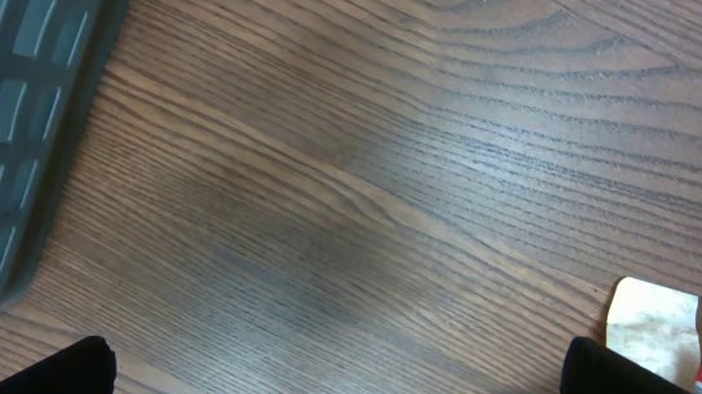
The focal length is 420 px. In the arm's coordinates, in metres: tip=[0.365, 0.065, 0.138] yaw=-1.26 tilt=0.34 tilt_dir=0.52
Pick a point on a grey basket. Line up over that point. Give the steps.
Grey basket: at (8, 31)
Where the gripper would land: (349, 239)
Gap right in the picture ~ -0.121 m
Gap up in the picture ~ 0.091 m
Picture right, in the arm's axes = (cos(yaw), sin(yaw)) = (cos(-1.26), sin(-1.26)) = (0.306, -0.952)
Picture up, in the arm's axes = (-sin(yaw), cos(yaw)) = (0.952, 0.306)
Move = gap right * picture right + gap up * picture up = -0.121 * (0.306, -0.952) + 0.091 * (0.952, 0.306) = (0.050, 0.143) m
Goal = tip + move = (0.365, 0.065) + (0.050, 0.143) = (0.415, 0.208) m
Distance to move = sqrt(0.050**2 + 0.143**2) = 0.151 m
Lined up before the move (within 0.02 m)? 0.151 >= 0.02, so no
